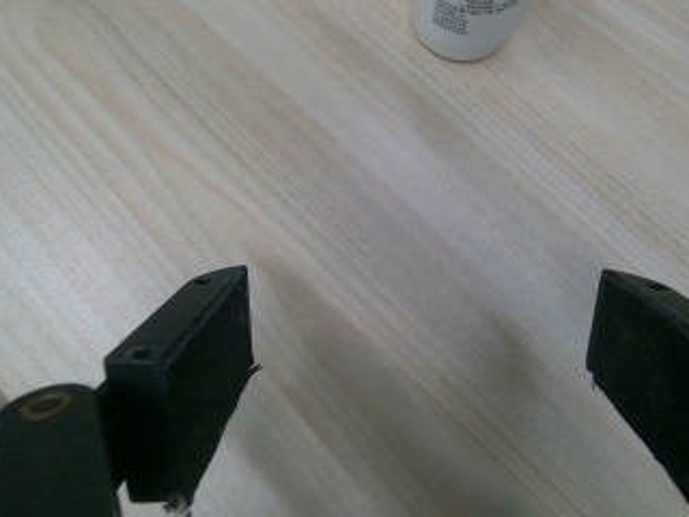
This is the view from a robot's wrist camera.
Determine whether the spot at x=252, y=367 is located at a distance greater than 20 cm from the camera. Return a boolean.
False
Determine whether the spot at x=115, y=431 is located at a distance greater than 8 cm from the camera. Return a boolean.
False
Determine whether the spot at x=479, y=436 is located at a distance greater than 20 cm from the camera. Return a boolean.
False
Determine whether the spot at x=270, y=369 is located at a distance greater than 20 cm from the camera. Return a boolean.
False
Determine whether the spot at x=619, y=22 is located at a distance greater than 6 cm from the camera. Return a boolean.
True
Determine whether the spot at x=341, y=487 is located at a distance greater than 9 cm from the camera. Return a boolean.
True
